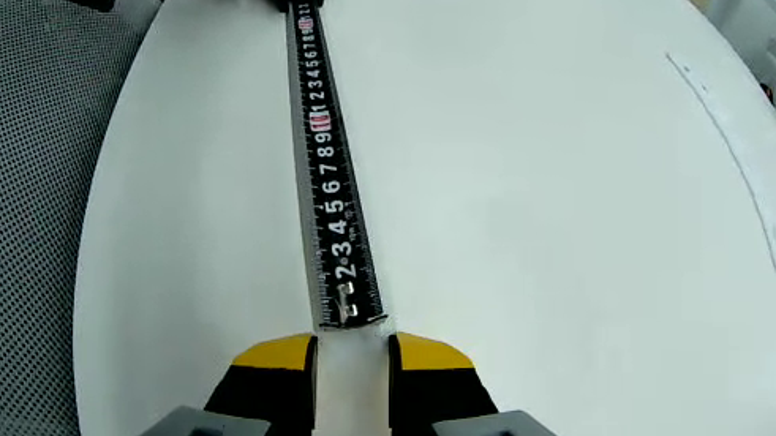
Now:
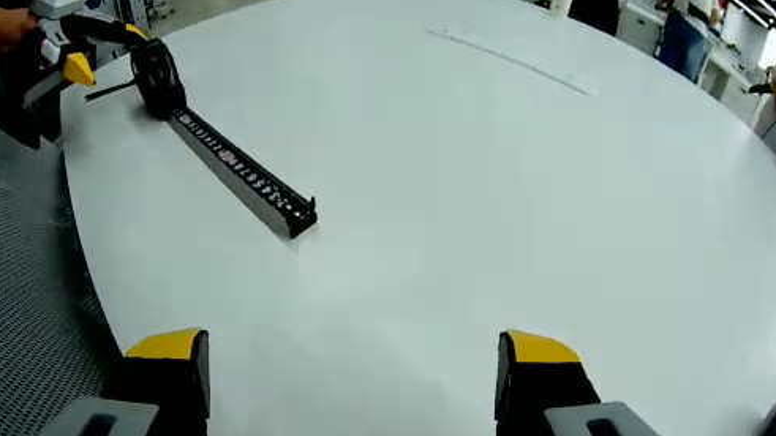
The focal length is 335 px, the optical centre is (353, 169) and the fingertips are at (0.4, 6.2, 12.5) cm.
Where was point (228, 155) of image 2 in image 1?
[321, 117]
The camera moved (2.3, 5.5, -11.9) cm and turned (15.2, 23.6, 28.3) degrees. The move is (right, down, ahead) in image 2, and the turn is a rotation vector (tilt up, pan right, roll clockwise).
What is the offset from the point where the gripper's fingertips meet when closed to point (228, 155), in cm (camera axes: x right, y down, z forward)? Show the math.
Same point in image 1: (321, 117)
Lens distortion: small
With the camera's turn undone = (321, 117) rotated by (-15.2, -23.6, -28.3) degrees = (170, 265)
Shift in y = 265 - 155 = 110 px
Pixels from centre = 265 - 169 = 96 px
Depth = (focal length * move down - pixels from centre * move ahead) / shift = (335 * 5.5 - 96 * (-11.9)) / 110 = (1842.5 - (-1142.4)) / 110 = 2984.9 / 110 = 27.1 cm
Right of the camera ~ -10.6 cm
Down from the camera ~ -1.2 cm
Offset = (right, down, depth) - fingertips = (-10.6, -1.2, 27.1) - (0.4, 6.2, 12.5) = (-11.0, -7.4, 14.6) cm
Between the fingers? no
